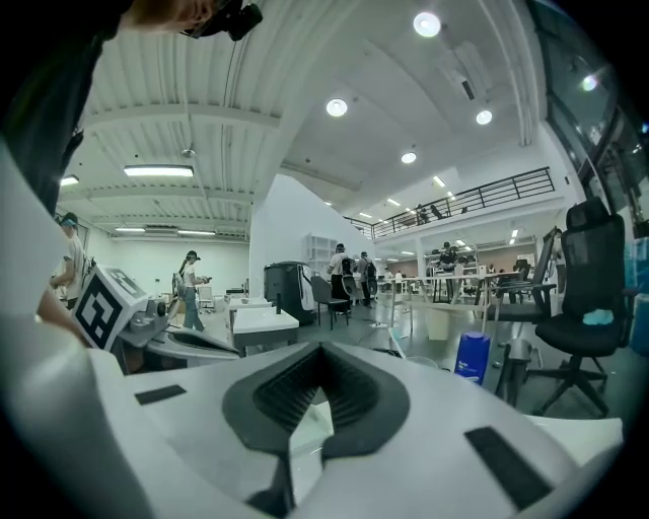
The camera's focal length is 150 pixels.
Let me know the depth of pixel <387, 180>. Reply in plain English.
That's 5.83 m.
depth check: pixel <262, 227> beyond pixel <232, 138>? Reply YES or NO.
YES
Tell me the distance from the viewpoint to pixel <421, 318>. Reply in plain English.
Estimated at 2.28 m.
Which is at a greater distance from the camera, pixel <218, 329> or pixel <360, 239>? Reply in plain English.
I think pixel <360, 239>.
need distance pixel <232, 138> to pixel <387, 180>
Reply in plain English.
Around 6.23 m, point to point.
Estimate the camera's range to pixel <318, 192>. Reply in plain English.
Roughly 7.22 m.
